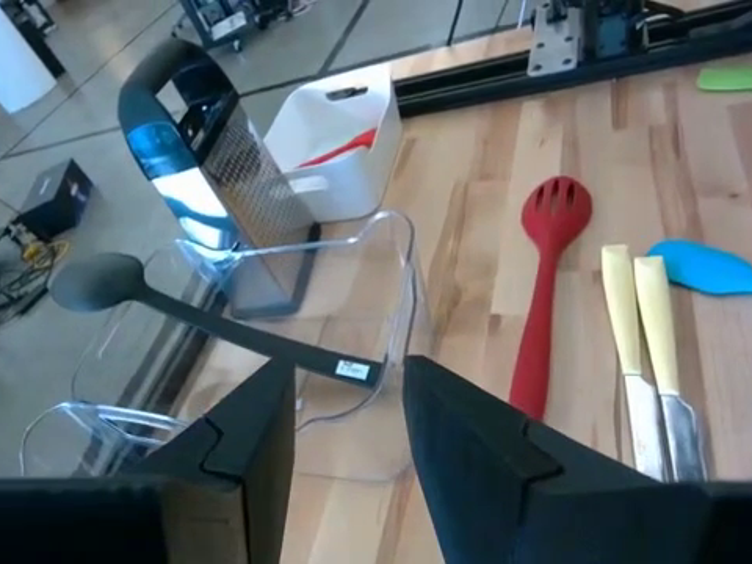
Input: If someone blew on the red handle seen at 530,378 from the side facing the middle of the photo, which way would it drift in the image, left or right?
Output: right
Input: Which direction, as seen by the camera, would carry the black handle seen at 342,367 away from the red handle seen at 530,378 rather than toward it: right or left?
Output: left
